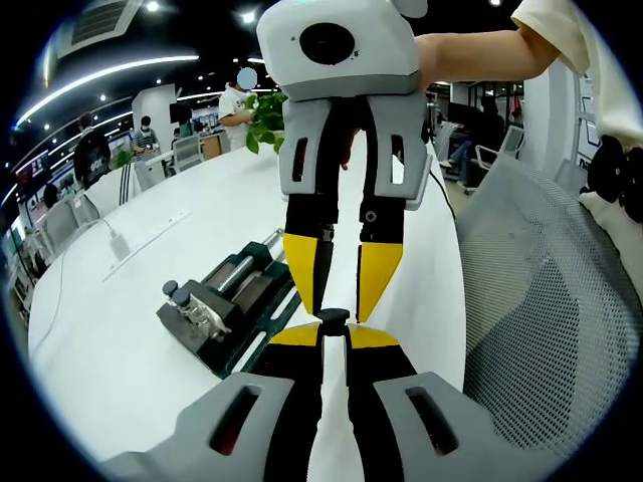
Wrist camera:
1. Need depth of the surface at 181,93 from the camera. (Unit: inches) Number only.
141.7
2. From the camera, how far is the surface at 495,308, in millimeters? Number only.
180
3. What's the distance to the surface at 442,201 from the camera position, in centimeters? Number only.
43.7
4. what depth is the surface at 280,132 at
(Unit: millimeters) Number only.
639
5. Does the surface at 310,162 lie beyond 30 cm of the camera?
No.
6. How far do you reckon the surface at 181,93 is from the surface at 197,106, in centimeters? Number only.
65.4
